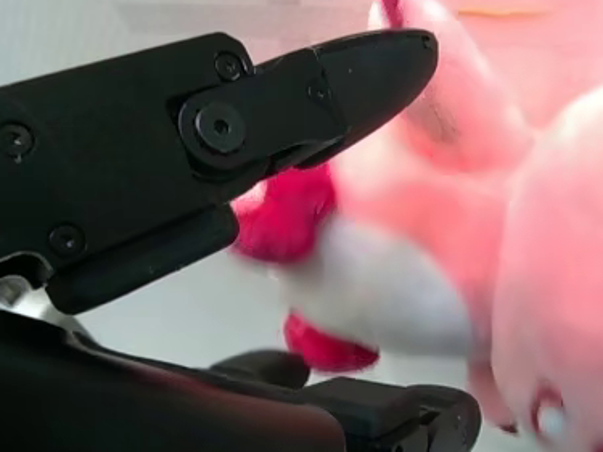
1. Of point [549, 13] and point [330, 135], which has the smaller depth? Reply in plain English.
Of point [330, 135] and point [549, 13], the one nearer the lens is point [330, 135].
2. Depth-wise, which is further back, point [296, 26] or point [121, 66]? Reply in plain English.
Of point [296, 26] and point [121, 66], the more distant from the viewpoint is point [296, 26].
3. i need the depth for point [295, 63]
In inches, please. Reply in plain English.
The distance between the lens and point [295, 63] is 3.7 inches.
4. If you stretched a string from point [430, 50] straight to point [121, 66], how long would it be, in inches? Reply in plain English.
Measured point to point, point [430, 50] and point [121, 66] are 2.3 inches apart.
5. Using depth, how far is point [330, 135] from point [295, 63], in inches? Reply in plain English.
The distance of point [330, 135] from point [295, 63] is about 0.5 inches.
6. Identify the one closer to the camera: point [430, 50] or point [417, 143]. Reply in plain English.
Between point [417, 143] and point [430, 50], the nearer to the camera turns out to be point [430, 50].
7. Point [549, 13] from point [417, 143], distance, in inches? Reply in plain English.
The 3D distance between point [549, 13] and point [417, 143] comes to 2.1 inches.
